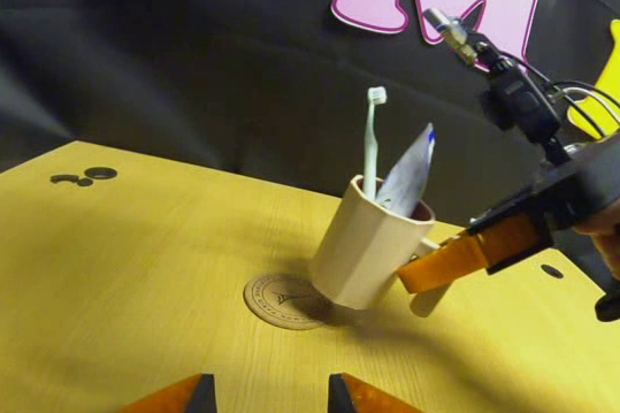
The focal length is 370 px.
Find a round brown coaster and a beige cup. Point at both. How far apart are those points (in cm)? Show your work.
Round brown coaster: at (288, 304), depth ≈ 36.3 cm
Beige cup: at (375, 238), depth ≈ 29.1 cm
Difference across the image ≈ 10.6 cm
Depth difference = 36.3 − 29.1 = 7.2 cm
Straight-line distance = √(difference across the image² + depth difference²) = √(10.6² + 7.2²) = 12.8 cm
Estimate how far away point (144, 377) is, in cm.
23.1
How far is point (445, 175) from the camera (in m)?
0.634
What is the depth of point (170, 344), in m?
0.271
